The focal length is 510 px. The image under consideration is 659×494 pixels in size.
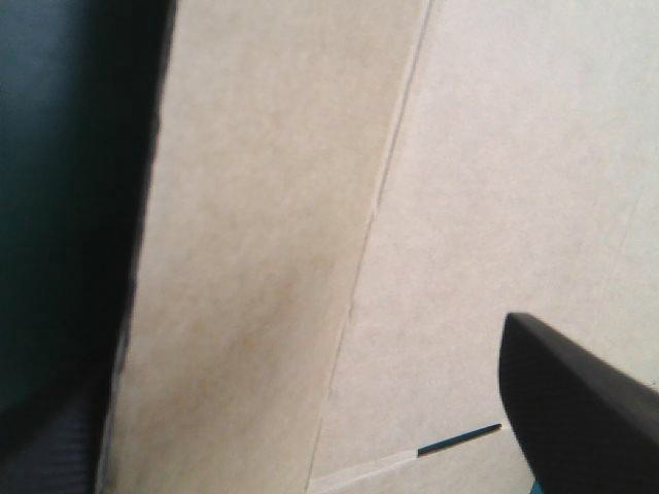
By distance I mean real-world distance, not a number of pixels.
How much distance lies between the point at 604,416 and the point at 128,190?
106 millimetres

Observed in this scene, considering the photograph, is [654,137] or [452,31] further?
[654,137]

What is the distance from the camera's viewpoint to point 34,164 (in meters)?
0.109

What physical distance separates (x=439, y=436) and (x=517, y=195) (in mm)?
116

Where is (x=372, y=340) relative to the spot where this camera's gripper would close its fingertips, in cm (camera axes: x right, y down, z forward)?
(1.6, 1.2, 6.8)

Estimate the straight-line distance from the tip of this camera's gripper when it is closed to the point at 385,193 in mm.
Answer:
67

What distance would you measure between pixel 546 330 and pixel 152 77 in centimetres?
10.2

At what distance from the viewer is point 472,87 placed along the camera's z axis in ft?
0.579

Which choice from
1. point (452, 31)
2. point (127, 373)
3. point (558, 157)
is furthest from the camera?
point (558, 157)

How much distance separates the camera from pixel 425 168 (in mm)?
176

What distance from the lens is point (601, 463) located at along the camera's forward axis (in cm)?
8.2

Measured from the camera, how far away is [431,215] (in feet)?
0.608

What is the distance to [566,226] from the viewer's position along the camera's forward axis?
0.788ft

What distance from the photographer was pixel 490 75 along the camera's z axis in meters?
0.180

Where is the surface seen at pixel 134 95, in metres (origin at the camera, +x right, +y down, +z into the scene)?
(-0.043, -0.028, 0.115)

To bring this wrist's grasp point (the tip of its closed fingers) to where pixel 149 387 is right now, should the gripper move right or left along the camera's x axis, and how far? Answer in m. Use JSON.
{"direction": "left", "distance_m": 0.037}

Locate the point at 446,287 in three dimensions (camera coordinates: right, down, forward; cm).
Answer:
(4.8, 2.6, 20.4)

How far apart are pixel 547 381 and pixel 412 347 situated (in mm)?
107

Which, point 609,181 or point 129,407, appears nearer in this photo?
point 129,407

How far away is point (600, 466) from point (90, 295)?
111 millimetres

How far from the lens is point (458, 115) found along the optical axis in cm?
17.7

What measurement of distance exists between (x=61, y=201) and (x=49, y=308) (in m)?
0.026

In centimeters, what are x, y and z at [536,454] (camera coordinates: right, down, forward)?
(4.3, 4.7, 10.4)

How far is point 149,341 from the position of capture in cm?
10.1

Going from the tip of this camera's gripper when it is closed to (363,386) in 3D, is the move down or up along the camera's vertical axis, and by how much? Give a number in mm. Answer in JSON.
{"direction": "down", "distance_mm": 31}

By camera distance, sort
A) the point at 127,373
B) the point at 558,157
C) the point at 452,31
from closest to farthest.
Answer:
the point at 127,373
the point at 452,31
the point at 558,157

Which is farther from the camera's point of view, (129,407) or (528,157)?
(528,157)
